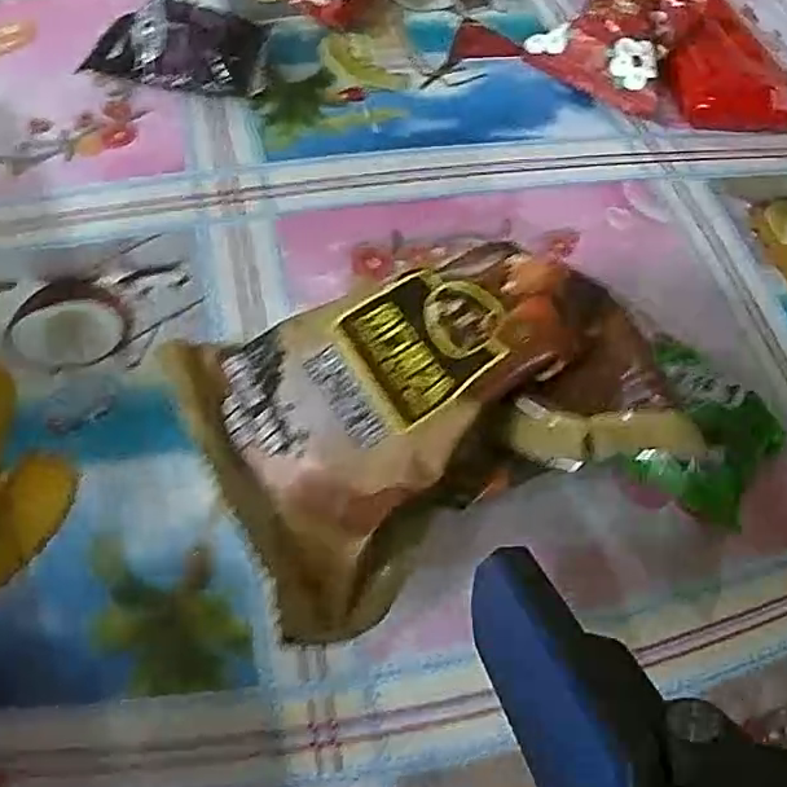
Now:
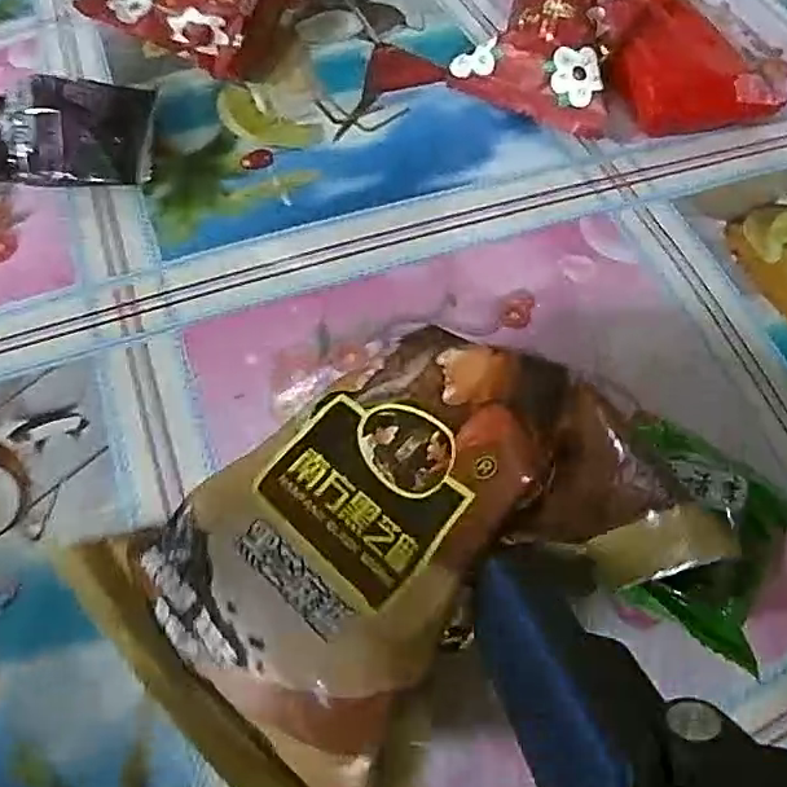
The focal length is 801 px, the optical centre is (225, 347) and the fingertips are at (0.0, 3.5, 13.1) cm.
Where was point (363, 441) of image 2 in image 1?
[430, 307]
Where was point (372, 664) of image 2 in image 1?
[395, 466]
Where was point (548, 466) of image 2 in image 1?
[574, 353]
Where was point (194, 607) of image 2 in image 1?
[259, 405]
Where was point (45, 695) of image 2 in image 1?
[124, 496]
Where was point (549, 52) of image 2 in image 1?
[612, 40]
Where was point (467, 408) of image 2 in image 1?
[522, 296]
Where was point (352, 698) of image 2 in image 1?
[373, 488]
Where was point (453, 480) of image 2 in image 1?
[495, 342]
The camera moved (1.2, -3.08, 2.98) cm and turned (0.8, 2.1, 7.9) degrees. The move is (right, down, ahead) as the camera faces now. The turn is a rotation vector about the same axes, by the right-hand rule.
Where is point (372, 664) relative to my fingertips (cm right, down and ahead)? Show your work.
In image 1: (395, 466)
Lens distortion: too large to triangulate
Depth by eye ≈ 11.8 cm
Right of the camera ≈ 2.3 cm
Down from the camera ≈ 5.0 cm
From the fingertips = (right, down, depth) - fingertips = (2.3, 5.0, 11.8) - (0.0, 3.5, 13.1) = (2.3, 1.5, -1.3) cm
Between the fingers? maybe
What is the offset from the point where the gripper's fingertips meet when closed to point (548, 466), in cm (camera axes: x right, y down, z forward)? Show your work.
In image 1: (574, 353)
Lens distortion: too large to triangulate
Depth by eye ≈ 13.3 cm
Right of the camera ≈ 5.7 cm
Down from the camera ≈ 2.1 cm
From the fingertips = (right, down, depth) - fingertips = (5.7, 2.1, 13.3) - (0.0, 3.5, 13.1) = (5.7, -1.4, 0.2) cm
Between the fingers? no
